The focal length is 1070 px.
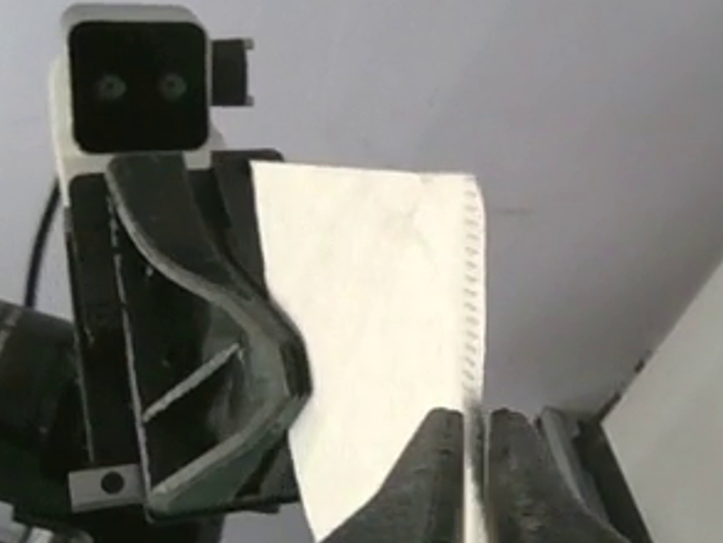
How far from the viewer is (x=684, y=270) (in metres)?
0.765

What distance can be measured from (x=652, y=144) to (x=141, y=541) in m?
0.470

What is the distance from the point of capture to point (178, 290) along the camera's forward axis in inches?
11.45

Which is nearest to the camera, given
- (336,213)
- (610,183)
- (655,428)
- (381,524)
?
(381,524)

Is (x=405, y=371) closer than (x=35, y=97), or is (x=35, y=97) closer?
(x=405, y=371)

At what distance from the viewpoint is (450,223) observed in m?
0.158

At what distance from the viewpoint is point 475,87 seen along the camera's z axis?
703 millimetres

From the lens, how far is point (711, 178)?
2.406 ft

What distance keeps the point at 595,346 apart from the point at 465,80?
0.231 m

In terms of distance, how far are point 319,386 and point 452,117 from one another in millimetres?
517

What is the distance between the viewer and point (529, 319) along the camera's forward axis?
2.559 feet

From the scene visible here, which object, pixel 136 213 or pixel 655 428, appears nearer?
pixel 136 213

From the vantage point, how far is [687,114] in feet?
2.339

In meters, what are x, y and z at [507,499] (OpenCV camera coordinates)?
(0.015, 0.023, 0.104)

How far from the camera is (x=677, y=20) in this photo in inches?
26.96

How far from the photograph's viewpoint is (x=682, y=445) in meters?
0.624

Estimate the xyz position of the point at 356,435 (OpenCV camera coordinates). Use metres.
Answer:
(0.000, 0.030, 0.196)

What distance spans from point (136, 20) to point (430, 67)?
38.9cm

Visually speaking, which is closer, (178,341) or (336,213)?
(336,213)

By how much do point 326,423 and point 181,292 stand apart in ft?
0.303

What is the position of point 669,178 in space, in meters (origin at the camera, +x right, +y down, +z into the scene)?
(0.218, -0.065, 0.733)

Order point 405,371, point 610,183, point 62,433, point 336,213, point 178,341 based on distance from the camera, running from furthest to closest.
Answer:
point 610,183, point 62,433, point 178,341, point 336,213, point 405,371

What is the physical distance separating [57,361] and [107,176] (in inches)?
3.07
